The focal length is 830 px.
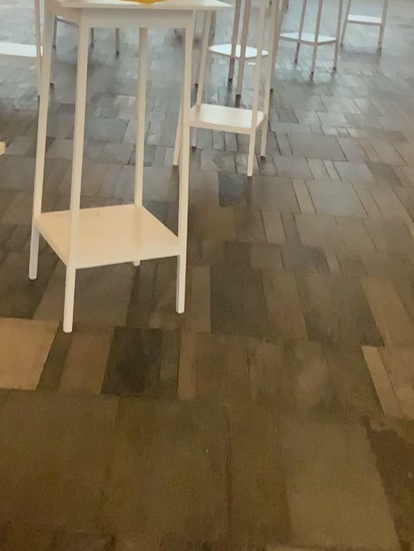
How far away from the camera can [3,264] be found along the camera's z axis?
11.6ft

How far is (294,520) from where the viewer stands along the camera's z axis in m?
2.26

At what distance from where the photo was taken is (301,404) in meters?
2.75

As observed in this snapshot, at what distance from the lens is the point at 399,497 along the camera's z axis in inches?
93.3

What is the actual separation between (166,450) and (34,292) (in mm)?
1102

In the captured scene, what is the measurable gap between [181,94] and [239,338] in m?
0.93

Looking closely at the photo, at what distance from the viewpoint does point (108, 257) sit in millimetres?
2918

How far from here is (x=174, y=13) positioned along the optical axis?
2638 mm

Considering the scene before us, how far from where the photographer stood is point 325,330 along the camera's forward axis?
322cm

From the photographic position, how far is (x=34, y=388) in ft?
8.90

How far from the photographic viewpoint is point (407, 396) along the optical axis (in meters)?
2.84

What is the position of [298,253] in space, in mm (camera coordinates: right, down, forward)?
(428, -106, 3880)

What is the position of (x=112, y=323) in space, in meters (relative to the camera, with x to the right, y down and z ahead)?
(-0.36, 0.18, 3.13)

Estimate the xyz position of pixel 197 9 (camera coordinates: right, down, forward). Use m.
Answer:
(-0.03, -0.86, 2.62)
